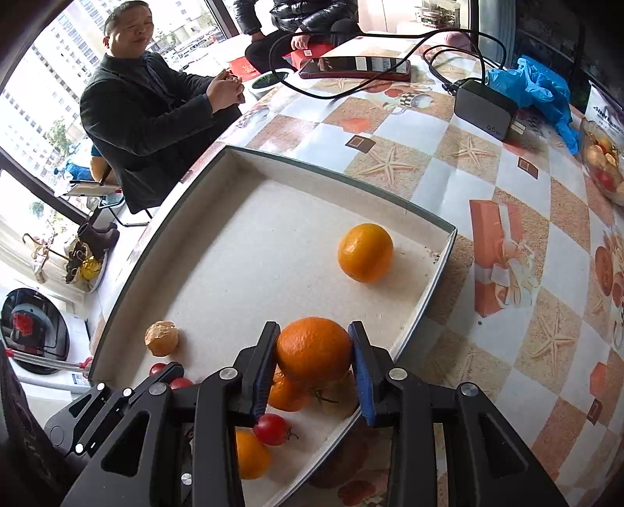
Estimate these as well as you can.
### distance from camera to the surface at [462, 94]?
Roughly 16.4 cm

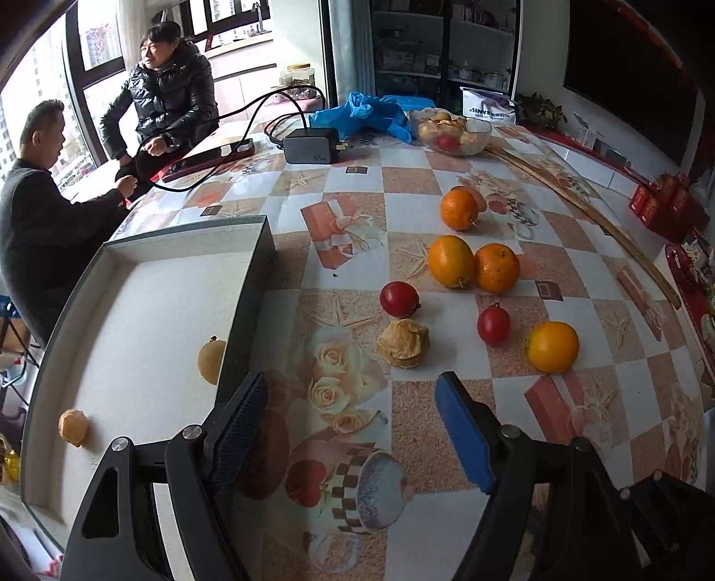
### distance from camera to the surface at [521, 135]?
Roughly 41.5 cm

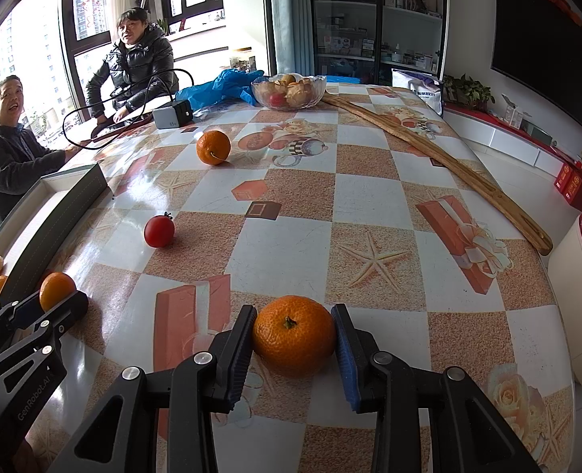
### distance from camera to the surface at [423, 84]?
Roughly 116.2 cm

